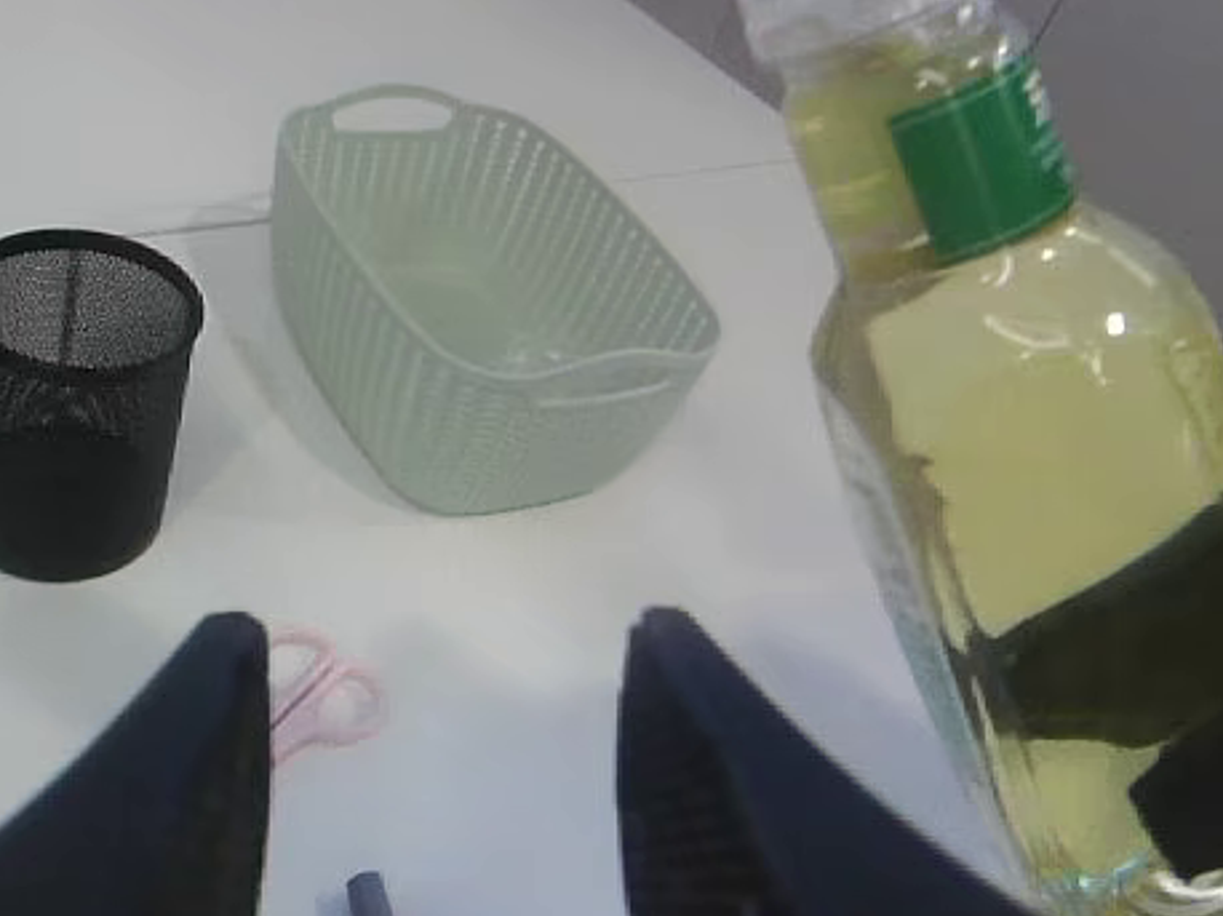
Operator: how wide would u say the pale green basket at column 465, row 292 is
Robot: roughly 224 millimetres
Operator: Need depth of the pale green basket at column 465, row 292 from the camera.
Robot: roughly 694 millimetres
